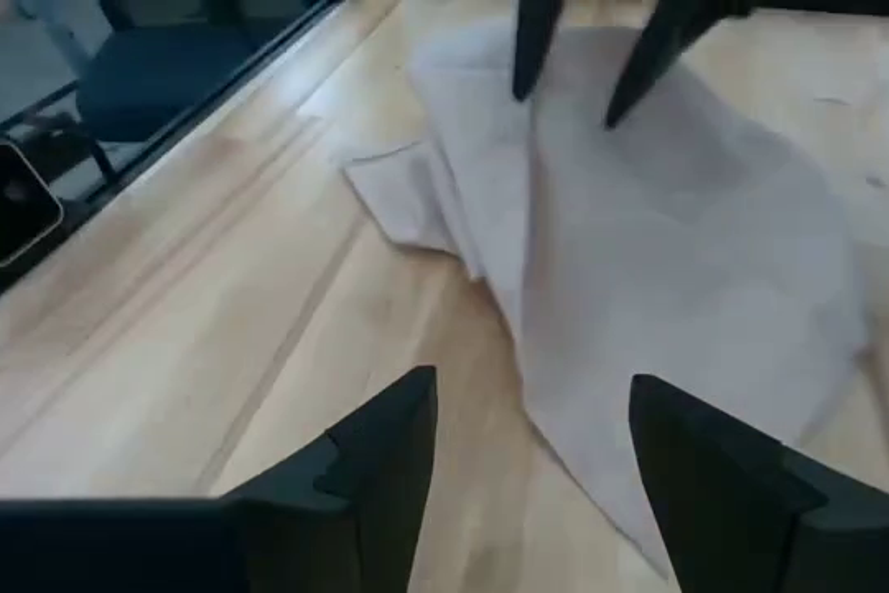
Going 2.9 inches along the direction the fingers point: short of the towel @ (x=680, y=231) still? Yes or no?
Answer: Yes.
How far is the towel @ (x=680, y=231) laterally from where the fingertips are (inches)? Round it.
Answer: 3 inches to the right to line up with the towel @ (x=680, y=231).
